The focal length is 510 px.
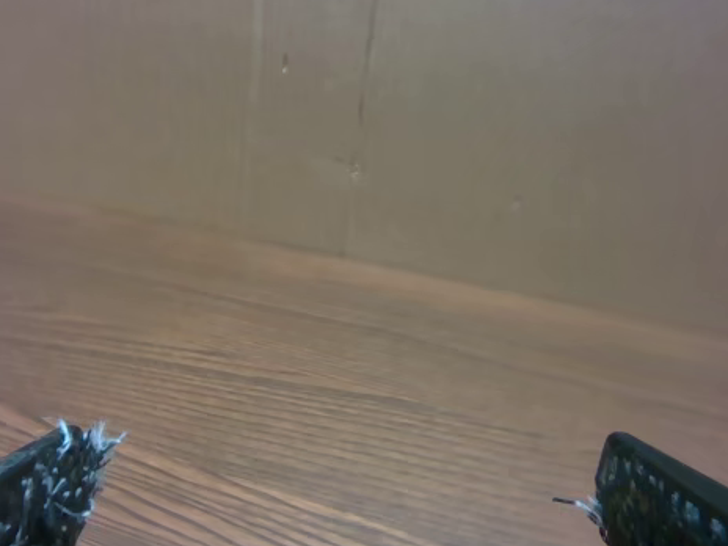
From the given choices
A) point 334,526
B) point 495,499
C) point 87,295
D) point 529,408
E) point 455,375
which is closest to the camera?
point 334,526

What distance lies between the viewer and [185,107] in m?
0.645

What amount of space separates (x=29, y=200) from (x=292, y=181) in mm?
413

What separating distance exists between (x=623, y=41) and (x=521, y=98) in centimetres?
10.6

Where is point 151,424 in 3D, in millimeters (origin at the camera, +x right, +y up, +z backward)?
(-149, -106, -354)

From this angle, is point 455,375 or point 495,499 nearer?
point 495,499

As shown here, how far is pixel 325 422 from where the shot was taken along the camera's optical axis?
14.80 inches

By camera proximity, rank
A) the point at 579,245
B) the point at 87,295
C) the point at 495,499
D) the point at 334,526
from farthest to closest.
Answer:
the point at 579,245, the point at 87,295, the point at 495,499, the point at 334,526

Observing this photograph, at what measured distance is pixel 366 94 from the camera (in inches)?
22.95

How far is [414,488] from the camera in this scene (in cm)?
33.0

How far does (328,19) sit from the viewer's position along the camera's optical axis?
565 millimetres

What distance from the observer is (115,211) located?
72.6 cm

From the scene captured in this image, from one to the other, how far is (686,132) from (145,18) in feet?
2.066

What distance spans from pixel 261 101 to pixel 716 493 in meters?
0.621

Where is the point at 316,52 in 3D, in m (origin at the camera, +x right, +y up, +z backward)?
(-0.055, 0.253, -0.581)

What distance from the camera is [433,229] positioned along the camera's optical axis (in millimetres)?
617

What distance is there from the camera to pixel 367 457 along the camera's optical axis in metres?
0.350

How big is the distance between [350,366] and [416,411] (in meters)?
0.074

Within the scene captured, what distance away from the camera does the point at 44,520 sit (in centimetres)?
7.9

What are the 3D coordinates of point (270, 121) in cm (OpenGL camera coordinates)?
(-11.5, 18.6, -62.3)

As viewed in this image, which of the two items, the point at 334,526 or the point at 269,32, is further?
the point at 269,32

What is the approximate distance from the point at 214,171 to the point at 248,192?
5.4cm

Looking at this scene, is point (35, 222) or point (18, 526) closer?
point (18, 526)
